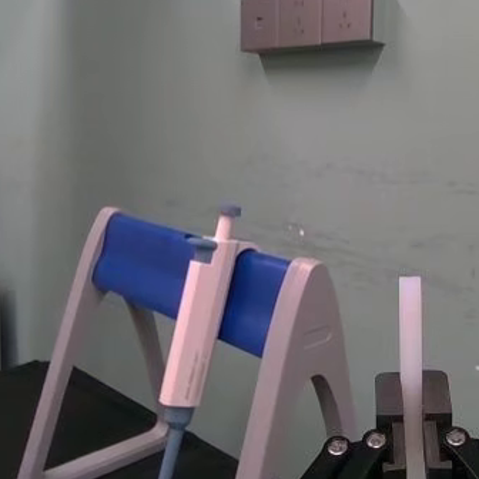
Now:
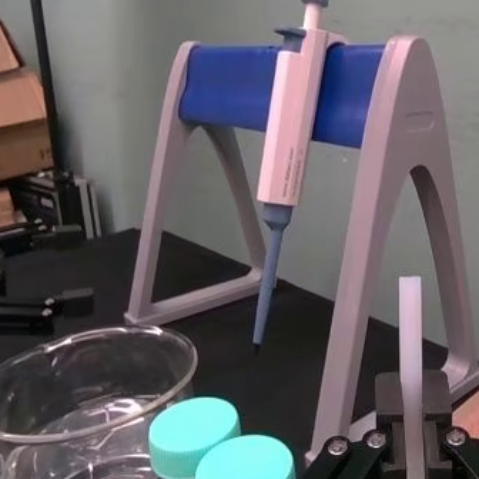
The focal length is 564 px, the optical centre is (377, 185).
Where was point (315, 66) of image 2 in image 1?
[224, 275]
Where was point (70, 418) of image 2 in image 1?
out of view
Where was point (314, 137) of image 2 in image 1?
[220, 337]
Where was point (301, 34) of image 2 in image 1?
[212, 247]
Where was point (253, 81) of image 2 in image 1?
[167, 266]
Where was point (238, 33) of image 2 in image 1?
[166, 154]
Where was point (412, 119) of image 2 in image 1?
[310, 336]
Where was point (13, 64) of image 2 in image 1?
out of view
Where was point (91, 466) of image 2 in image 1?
out of view
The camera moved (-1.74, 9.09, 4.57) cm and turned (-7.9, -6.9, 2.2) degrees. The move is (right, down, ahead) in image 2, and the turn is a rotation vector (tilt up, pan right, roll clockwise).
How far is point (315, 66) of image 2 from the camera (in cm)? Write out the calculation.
In image 1: (224, 275)
Lens distortion: small
With the camera's turn undone = (224, 275) rotated by (7.9, 6.9, -2.2) degrees = (298, 199)
Disparity in y = 199 − 66 = 133 px
Pixels from centre = 199 − 185 = 14 px
Depth = (focal length × move down − pixels from centre × move ahead) ÷ disparity = (564 × 9.09 − 14 × 4.57) ÷ 133 = (5126.76 − 63.98) ÷ 133 = 5062.78 ÷ 133 = 38.1 cm
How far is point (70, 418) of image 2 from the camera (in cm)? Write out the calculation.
In image 1: out of view, so can't triangulate
Estimated depth ≈ 28.9 cm
